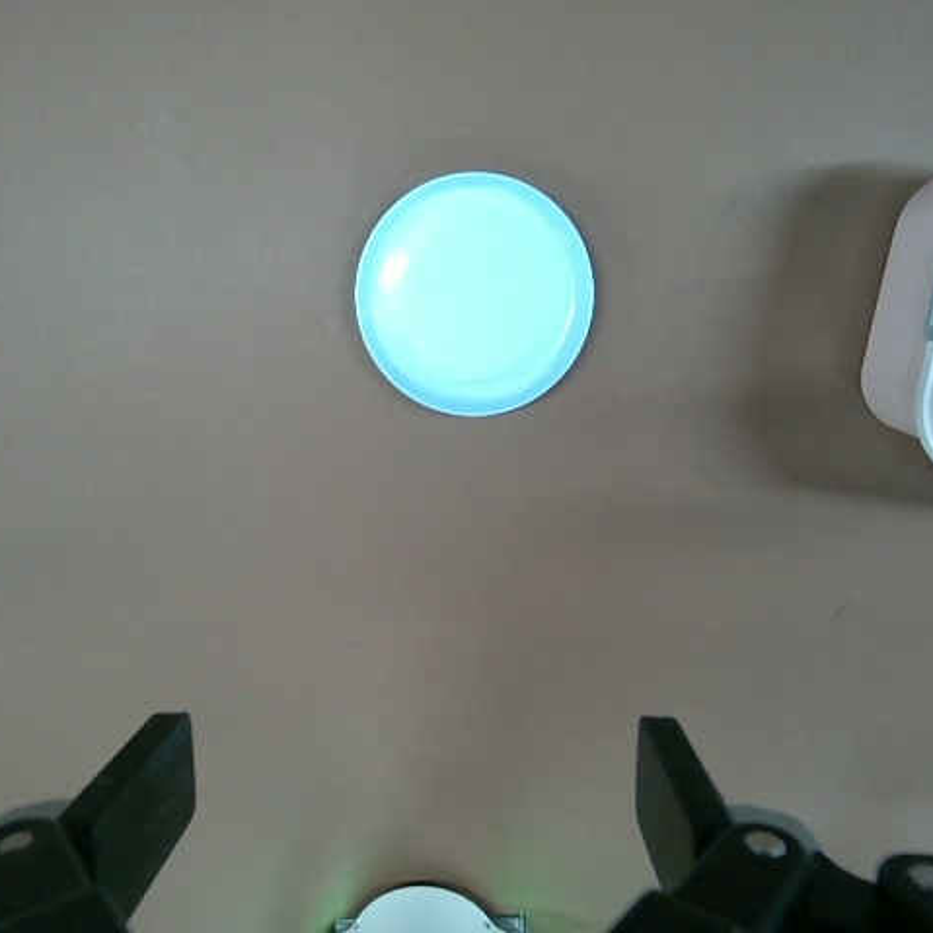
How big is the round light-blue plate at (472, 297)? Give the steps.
True span: about 18.6 cm
Edge pixels: (475, 172), (475, 415)
Apparent span = 415 - 172 = 243 px
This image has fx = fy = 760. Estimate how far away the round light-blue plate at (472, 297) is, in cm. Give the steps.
Distance = focal length * true span / apparent span = 760 * 18.6 / 243 = 58.2 cm
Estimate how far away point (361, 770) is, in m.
0.697
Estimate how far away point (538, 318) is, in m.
0.598
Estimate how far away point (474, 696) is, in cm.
67.8
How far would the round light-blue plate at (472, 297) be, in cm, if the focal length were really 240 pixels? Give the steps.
Distance = focal length * true span / apparent span = 240 * 18.6 / 243 = 18.4 cm
